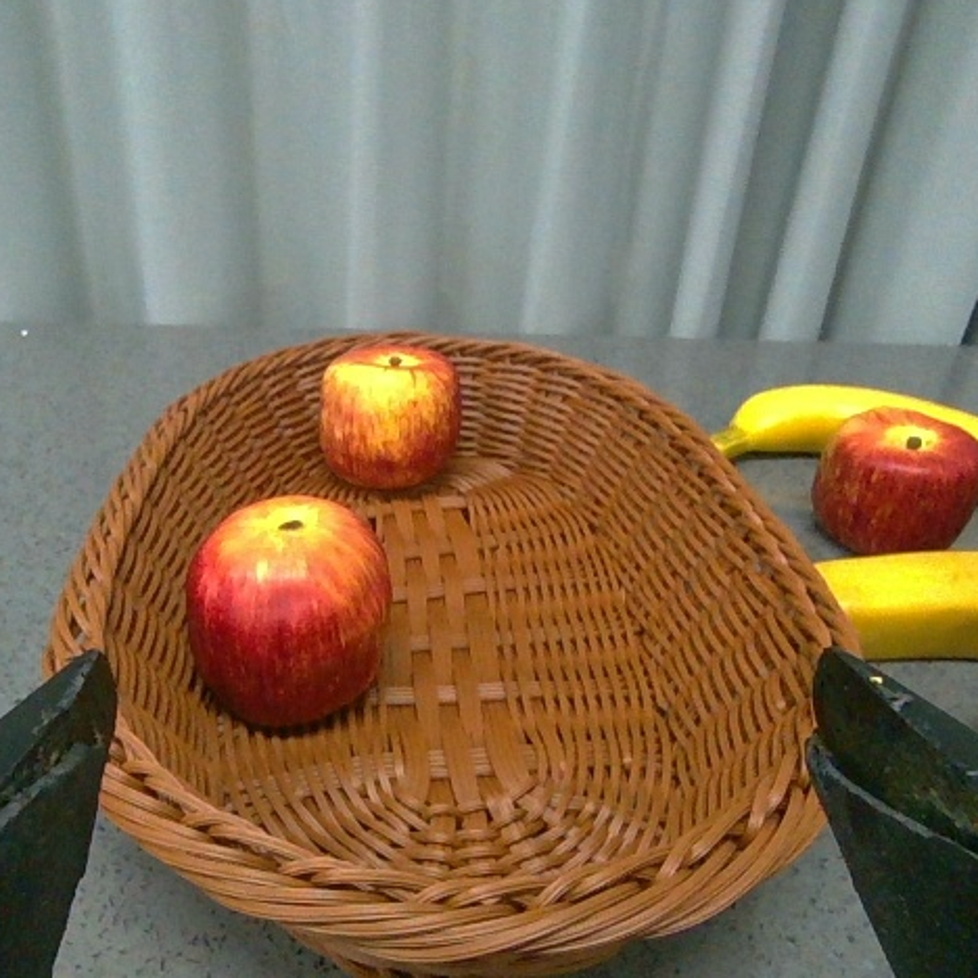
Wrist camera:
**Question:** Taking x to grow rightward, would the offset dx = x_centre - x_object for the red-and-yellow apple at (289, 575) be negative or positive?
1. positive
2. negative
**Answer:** 1

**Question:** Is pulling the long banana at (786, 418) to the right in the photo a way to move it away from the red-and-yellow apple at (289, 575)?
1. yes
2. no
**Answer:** 1

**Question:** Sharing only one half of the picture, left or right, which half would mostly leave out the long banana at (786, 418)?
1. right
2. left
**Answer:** 2

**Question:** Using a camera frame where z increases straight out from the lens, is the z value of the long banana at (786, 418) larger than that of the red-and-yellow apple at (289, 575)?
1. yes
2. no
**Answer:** 1

